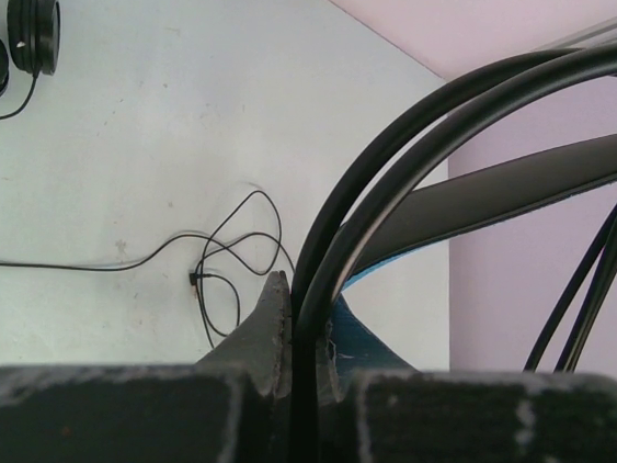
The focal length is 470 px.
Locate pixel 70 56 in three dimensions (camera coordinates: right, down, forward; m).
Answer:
(-0.235, -0.173, 0.463)

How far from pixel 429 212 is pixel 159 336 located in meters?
0.43

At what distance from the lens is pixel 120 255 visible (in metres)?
0.47

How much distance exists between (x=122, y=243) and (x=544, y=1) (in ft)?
2.32

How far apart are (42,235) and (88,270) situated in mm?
52

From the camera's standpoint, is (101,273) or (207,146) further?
(207,146)

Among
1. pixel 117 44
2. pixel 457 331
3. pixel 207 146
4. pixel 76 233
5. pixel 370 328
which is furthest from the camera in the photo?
pixel 457 331

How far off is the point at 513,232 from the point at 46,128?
0.74m

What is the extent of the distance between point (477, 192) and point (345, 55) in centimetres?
68.6

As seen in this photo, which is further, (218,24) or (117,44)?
(218,24)

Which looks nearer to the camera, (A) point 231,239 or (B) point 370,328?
(A) point 231,239

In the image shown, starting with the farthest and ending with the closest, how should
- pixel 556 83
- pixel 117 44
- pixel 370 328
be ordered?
pixel 370 328 > pixel 117 44 > pixel 556 83

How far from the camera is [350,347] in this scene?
8.9cm

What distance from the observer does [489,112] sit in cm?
9.5

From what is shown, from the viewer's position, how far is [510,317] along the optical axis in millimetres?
823

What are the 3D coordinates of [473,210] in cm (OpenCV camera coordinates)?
(4.0, -0.5, 11.4)

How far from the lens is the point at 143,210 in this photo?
0.49 meters

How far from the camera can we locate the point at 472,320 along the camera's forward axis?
0.87m

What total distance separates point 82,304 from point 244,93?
0.32m

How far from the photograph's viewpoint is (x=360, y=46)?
2.543 feet

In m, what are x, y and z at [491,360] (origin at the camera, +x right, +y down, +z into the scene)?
(0.326, 0.229, 0.834)

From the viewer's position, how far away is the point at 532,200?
0.366 ft

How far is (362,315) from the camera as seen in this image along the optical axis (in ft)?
2.30
